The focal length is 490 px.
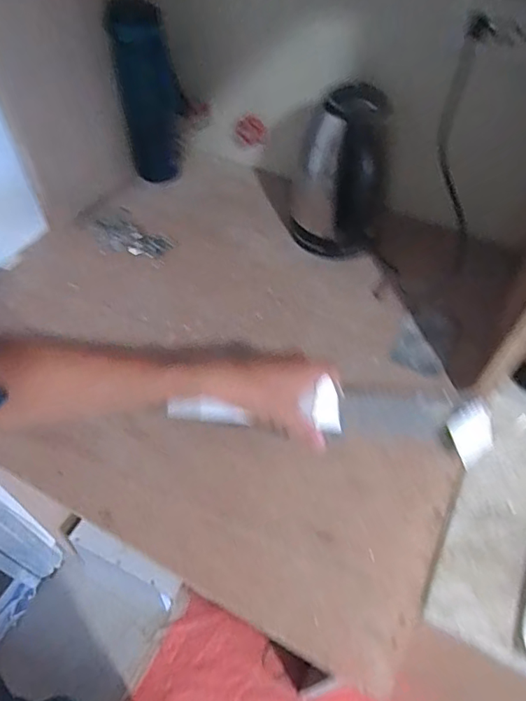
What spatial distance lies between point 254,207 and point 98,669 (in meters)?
1.150

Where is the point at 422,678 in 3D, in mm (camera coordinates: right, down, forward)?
(357, 736, 1100)

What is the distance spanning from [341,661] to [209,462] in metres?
0.236

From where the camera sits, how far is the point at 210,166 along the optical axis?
0.881 meters

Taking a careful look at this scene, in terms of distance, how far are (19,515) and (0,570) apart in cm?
18.6

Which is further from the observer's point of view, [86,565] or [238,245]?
[86,565]

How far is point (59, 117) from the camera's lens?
2.320 feet

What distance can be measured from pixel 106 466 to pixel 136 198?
48.4 cm

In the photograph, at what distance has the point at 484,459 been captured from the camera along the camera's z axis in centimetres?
58.6

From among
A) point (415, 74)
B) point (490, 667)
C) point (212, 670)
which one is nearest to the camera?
point (415, 74)

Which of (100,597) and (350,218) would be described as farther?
(100,597)

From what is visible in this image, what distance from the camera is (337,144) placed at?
692mm

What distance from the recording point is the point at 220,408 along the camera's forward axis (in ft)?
1.790

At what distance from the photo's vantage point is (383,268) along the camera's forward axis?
2.466 ft

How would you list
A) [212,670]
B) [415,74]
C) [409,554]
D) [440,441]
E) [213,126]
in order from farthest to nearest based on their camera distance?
[212,670] > [213,126] > [415,74] > [440,441] > [409,554]

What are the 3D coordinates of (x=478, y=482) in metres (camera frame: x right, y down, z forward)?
(0.249, 0.153, 0.568)

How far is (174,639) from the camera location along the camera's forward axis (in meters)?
1.229

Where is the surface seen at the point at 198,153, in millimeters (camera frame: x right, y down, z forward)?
(-116, -354, 883)

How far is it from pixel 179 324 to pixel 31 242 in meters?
0.288

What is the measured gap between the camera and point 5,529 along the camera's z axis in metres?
1.013

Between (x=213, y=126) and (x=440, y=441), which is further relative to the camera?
(x=213, y=126)

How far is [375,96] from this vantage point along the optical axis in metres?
0.648

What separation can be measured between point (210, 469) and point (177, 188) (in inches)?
20.96
